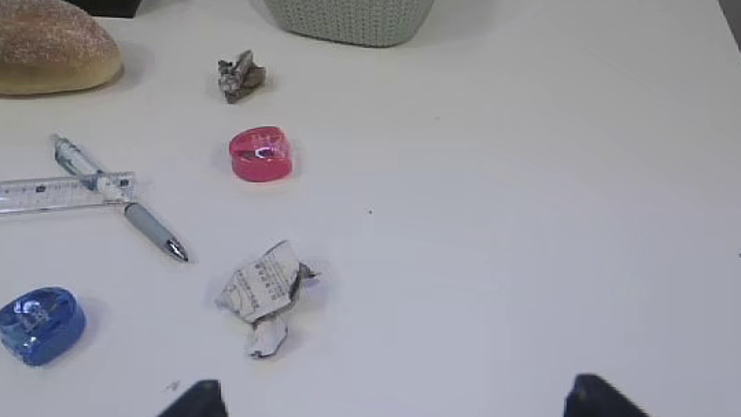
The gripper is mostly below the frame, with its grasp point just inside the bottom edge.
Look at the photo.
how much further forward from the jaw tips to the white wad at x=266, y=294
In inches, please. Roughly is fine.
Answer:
9 inches
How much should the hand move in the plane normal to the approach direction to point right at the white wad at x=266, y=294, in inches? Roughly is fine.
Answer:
Left by 3 inches, then down by 4 inches
